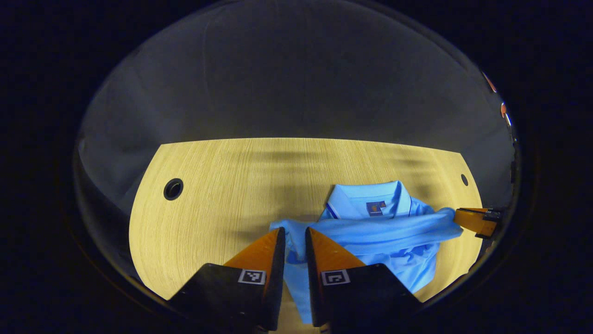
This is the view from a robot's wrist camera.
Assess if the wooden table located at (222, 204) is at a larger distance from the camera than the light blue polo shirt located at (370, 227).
yes
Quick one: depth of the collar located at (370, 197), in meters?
0.237 m
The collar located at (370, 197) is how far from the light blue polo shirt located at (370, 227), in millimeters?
67 mm
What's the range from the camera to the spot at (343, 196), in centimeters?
23.5 cm
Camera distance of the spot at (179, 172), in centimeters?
25.2 cm
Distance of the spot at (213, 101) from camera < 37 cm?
yes
